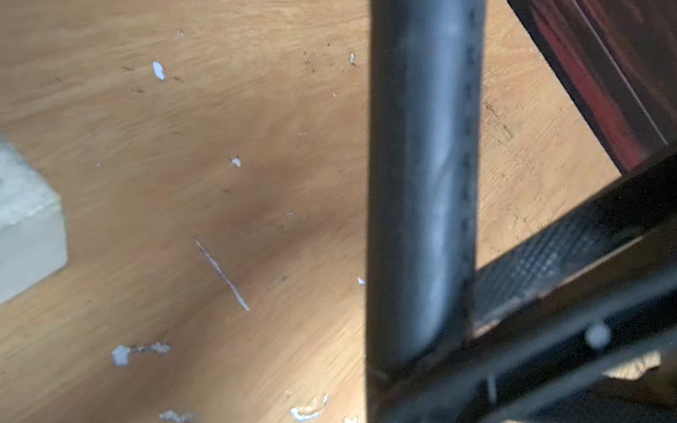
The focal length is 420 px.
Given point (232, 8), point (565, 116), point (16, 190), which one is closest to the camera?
point (16, 190)

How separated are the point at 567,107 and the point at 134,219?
38.6 centimetres

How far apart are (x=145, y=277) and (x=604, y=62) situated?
0.463 m

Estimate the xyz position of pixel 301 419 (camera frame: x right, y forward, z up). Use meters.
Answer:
(-0.013, 0.153, -0.073)

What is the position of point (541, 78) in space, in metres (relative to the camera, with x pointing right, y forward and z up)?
(0.189, 0.389, 0.114)

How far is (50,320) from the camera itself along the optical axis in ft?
0.447

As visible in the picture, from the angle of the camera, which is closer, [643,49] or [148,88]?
[148,88]

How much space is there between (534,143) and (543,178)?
0.103ft

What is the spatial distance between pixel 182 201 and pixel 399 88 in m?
0.132

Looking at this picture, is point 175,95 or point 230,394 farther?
point 175,95

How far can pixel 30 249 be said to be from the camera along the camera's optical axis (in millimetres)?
122

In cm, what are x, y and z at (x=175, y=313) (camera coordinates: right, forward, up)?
(-5.5, 15.2, -3.4)

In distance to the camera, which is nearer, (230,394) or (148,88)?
(230,394)

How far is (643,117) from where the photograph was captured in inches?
16.37

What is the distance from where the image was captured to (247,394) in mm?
150

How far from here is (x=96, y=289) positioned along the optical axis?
5.73 inches

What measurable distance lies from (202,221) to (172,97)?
0.052 metres

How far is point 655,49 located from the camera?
1.289 feet

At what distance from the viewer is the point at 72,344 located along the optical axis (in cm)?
13.5

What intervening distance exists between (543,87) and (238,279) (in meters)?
0.339

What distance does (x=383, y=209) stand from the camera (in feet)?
0.203

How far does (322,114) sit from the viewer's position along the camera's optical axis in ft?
0.754

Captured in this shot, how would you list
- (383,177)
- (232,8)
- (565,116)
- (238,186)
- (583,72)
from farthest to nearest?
(583,72)
(565,116)
(232,8)
(238,186)
(383,177)
